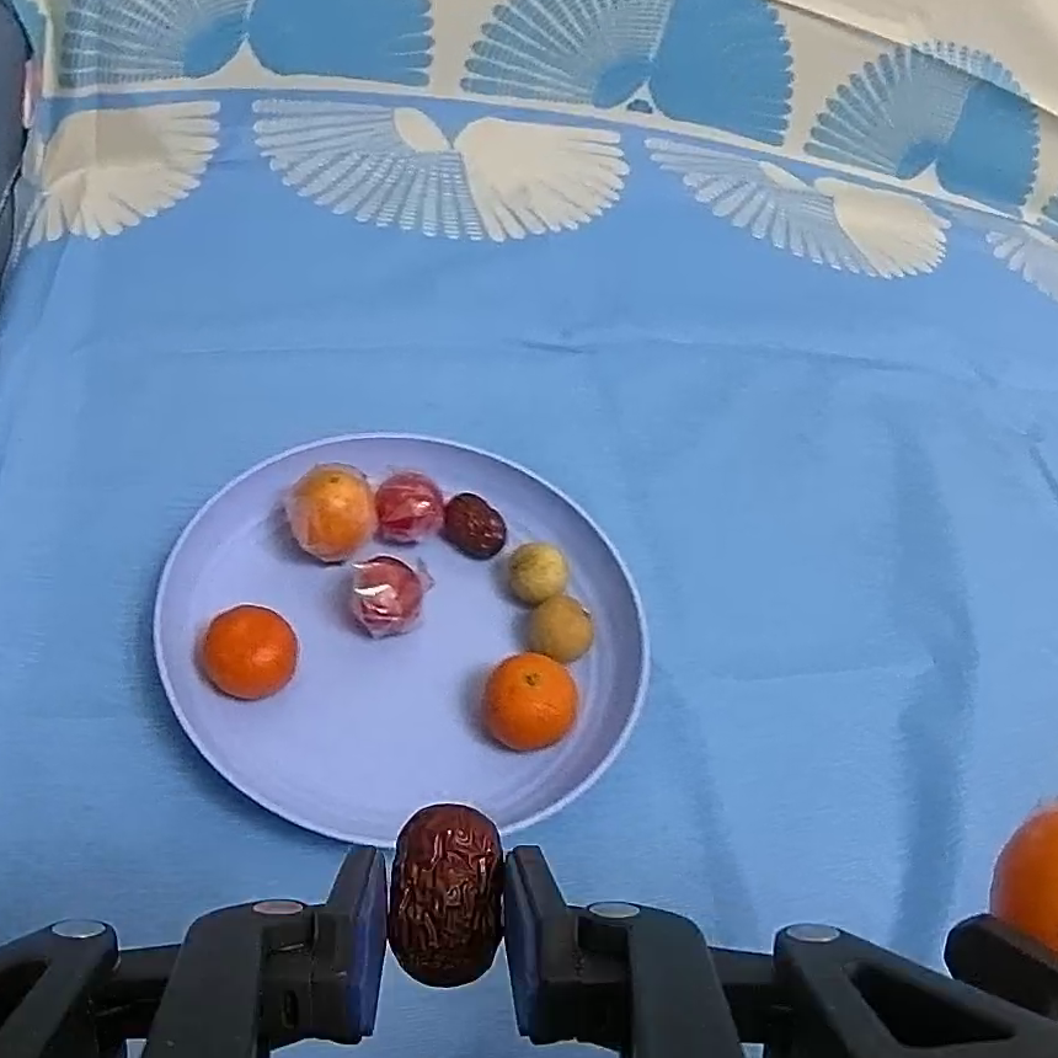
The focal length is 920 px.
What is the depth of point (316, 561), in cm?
39.6
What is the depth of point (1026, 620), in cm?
43.7
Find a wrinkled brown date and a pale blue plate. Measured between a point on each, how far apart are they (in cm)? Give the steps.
Wrinkled brown date: at (445, 887), depth ≈ 13.2 cm
Pale blue plate: at (369, 737), depth ≈ 35.7 cm
Offset in the image plane ≈ 3.1 cm
Depth offset = 35.7 - 13.2 = 22.5 cm
Total distance = √(offset in the image plane² + depth offset²) = √(3.1² + 22.5²) = 22.7 cm
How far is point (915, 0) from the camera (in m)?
0.55
